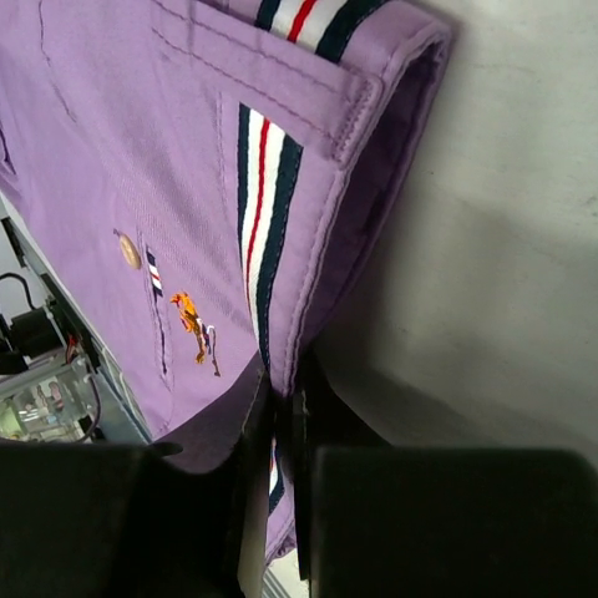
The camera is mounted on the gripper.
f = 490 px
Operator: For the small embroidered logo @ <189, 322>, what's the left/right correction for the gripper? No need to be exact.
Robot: Left by 4 cm.
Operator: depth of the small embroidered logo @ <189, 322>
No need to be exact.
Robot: 18 cm.
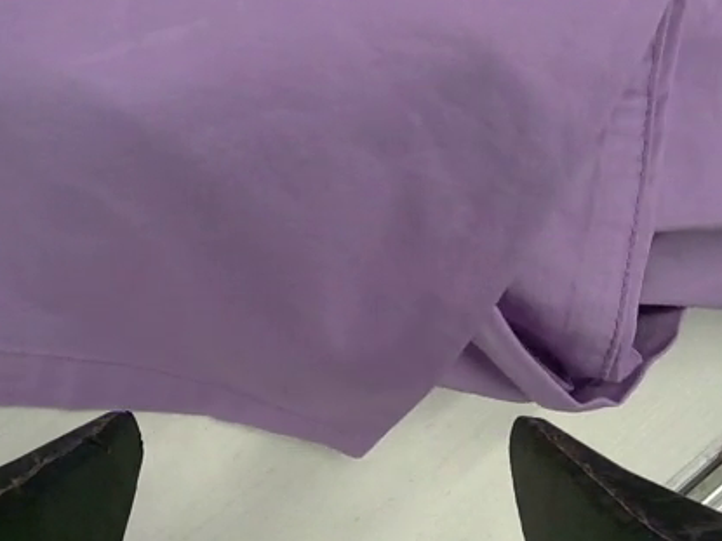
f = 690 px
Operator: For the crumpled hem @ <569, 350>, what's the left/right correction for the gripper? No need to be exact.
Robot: Right by 6 cm.
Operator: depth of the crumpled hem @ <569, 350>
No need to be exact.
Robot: 18 cm.
